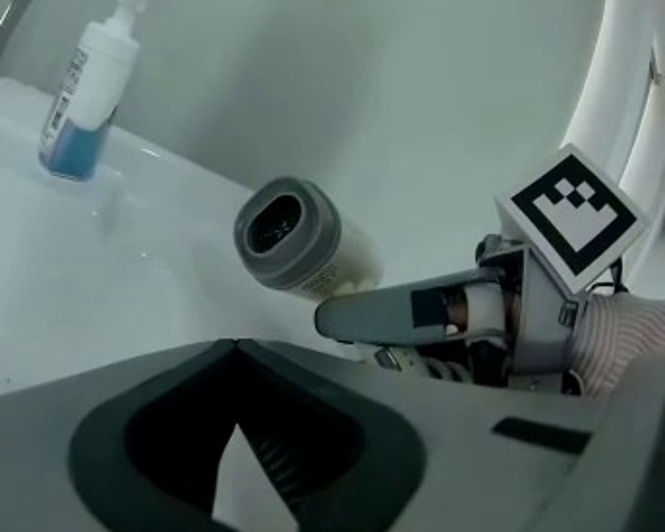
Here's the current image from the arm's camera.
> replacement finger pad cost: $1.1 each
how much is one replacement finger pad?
$1.1 each
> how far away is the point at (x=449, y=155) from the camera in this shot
62.3 centimetres
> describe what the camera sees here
A gripper arm with a square marker is up against a pale container with a grey top on a white sink-like surface, with a bottle of blue liquid further back.
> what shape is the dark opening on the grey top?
It's an elongated oval.
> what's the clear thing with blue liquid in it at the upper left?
It's a pump bottle.
